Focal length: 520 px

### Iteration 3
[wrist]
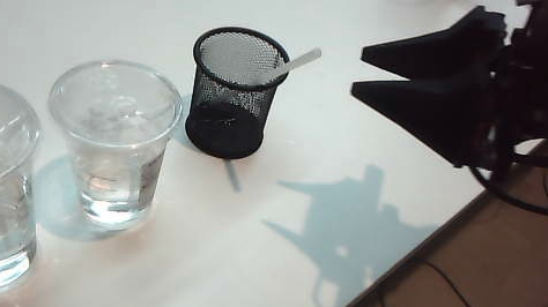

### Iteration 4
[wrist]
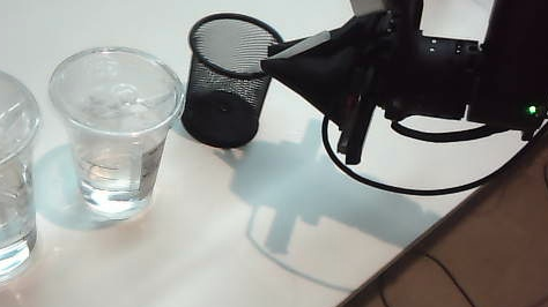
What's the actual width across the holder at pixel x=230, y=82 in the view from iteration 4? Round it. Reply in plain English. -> I'd estimate 0.07 m.
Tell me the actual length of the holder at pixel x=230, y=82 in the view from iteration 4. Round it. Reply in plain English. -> I make the holder at pixel x=230, y=82 in the view from iteration 4 about 0.13 m.
